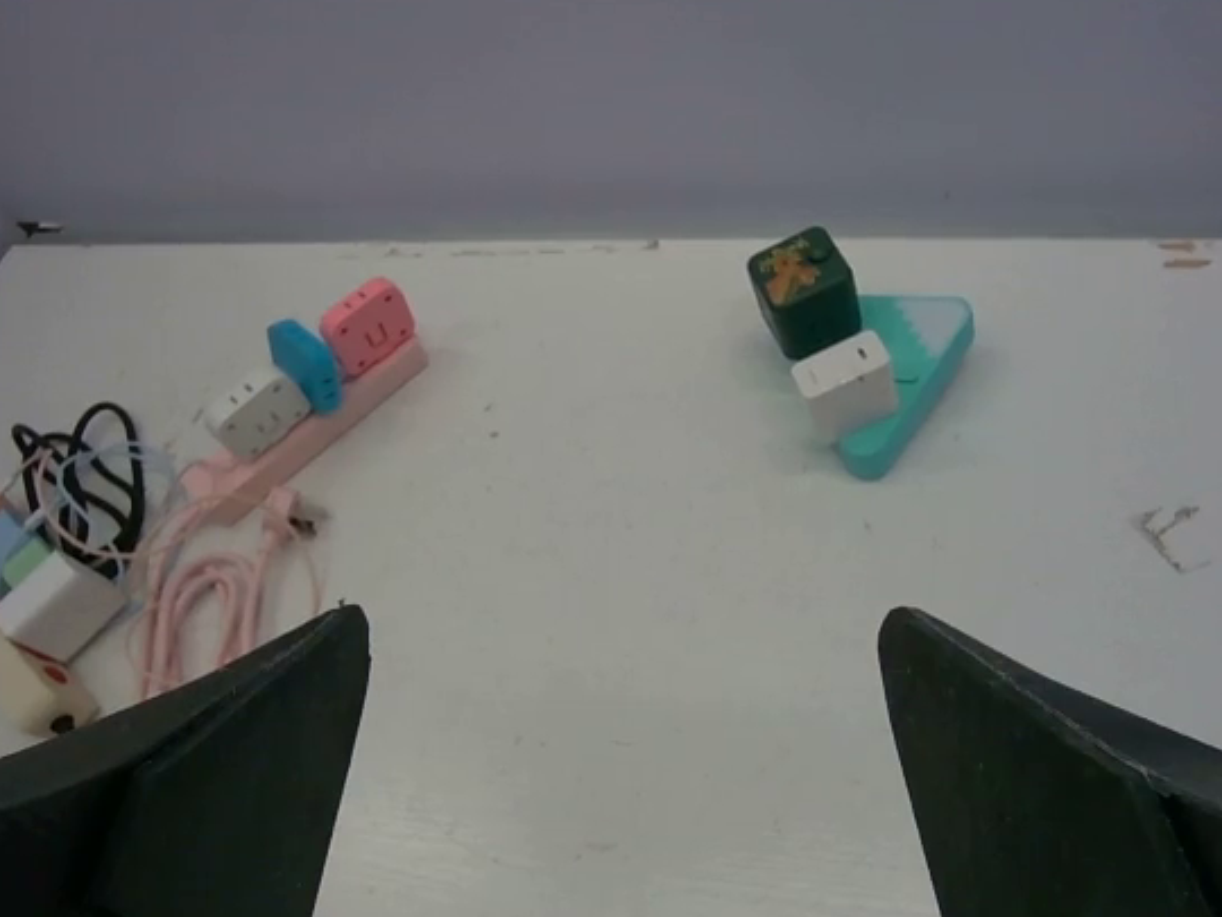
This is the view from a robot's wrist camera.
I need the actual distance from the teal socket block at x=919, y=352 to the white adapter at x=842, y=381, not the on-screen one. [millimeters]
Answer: About 89 millimeters, straight-line.
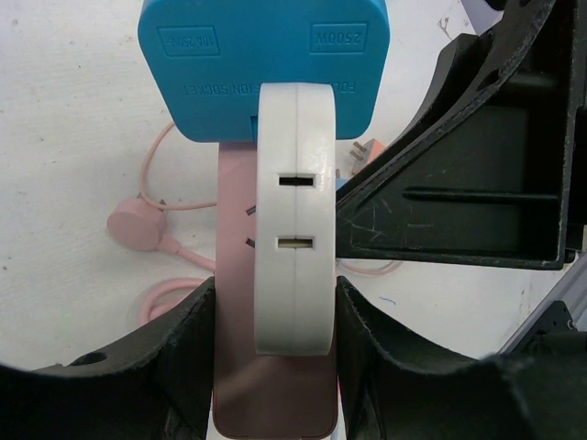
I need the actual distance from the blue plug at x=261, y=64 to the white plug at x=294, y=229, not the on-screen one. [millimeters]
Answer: About 47 millimeters, straight-line.
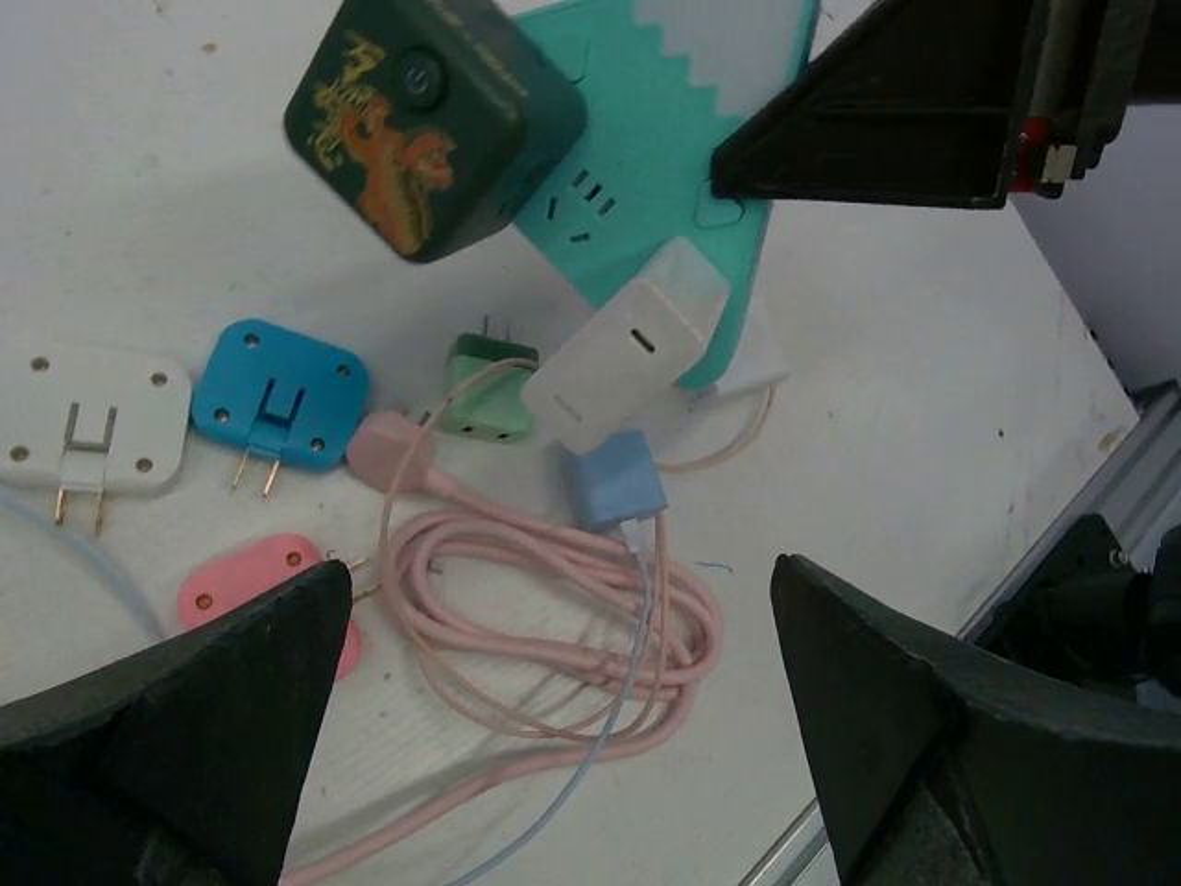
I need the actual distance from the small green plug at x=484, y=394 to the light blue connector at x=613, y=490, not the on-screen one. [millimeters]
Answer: About 76 millimeters, straight-line.
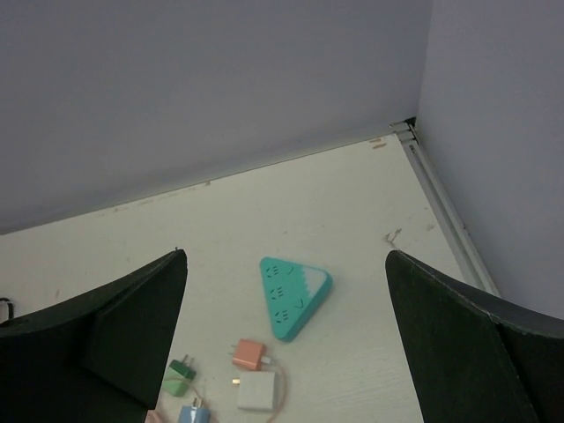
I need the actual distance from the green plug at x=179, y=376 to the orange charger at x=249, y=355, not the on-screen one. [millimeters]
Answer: About 121 millimeters, straight-line.
